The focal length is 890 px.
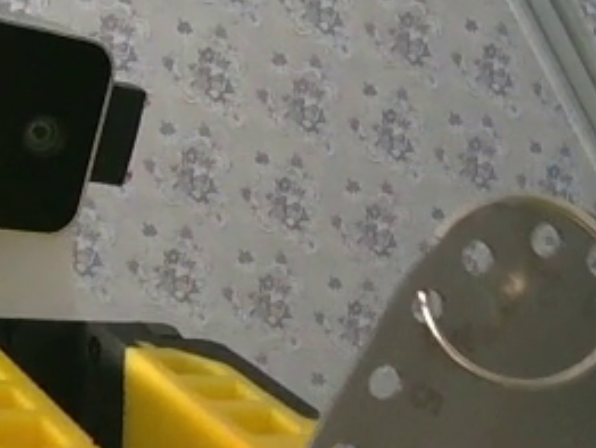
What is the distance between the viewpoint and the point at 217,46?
2.486 feet

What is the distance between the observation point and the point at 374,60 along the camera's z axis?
80.5cm

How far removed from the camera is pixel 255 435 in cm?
14.2

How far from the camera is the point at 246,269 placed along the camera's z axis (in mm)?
776

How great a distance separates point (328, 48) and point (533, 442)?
711mm

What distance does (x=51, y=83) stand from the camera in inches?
6.91

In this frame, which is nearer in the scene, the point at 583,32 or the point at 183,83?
the point at 183,83

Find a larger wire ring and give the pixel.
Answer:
(528, 303)

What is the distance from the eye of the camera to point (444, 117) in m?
0.83

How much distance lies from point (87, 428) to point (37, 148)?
5.8cm

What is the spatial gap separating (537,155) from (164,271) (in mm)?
370

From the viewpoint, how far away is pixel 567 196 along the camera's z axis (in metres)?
0.88

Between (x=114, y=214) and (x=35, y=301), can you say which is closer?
(x=35, y=301)

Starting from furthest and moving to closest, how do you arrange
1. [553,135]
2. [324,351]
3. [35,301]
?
[553,135] → [324,351] → [35,301]

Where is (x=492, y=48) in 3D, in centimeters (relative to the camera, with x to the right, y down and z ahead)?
(17.7, -16.1, 84.0)

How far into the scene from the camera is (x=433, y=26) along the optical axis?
821 millimetres

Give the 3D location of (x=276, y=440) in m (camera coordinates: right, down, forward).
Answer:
(-0.004, 0.034, 0.142)

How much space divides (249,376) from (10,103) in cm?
7.1
